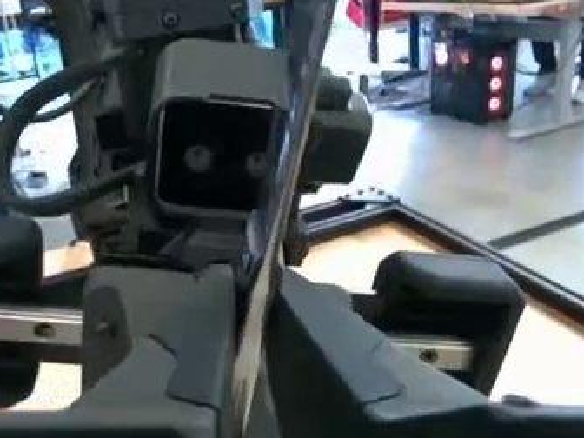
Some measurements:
(1) Compute the depth of the surface at (46,308) in camera coordinates. Give it in m.
Solution: 0.174
(2) Compute the depth of the surface at (188,261) in camera coordinates. Give it in m.
Solution: 0.196
(3) Compute the depth of the surface at (412,179) in camera coordinates. Give it in m.
Solution: 2.904
(4) Compute the depth of the surface at (424,317) in camera coordinates. Give it in m.
Solution: 0.186
(5) Compute the depth of the surface at (190,155) in camera coordinates. Give it in m.
Solution: 0.179
